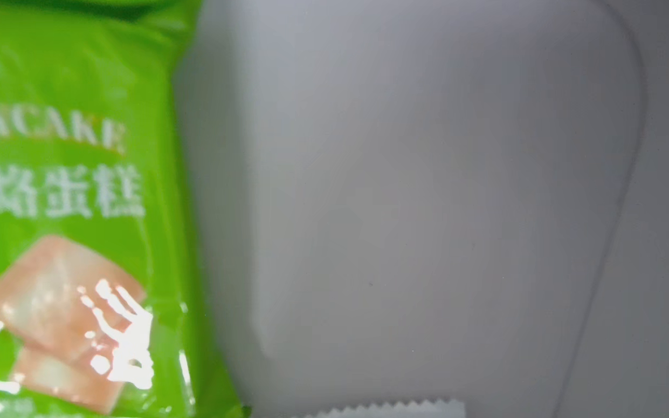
The spot at [589, 163] has a depth from the camera of 72 mm.
Going straight from the spot at [589, 163] to the green packet at [42, 209] covers 103 mm.
In the real scene, the spot at [41, 87] and the spot at [420, 18] are separated by 63 mm, point to point.
The green packet at [42, 209] sits 67 mm from the camera.
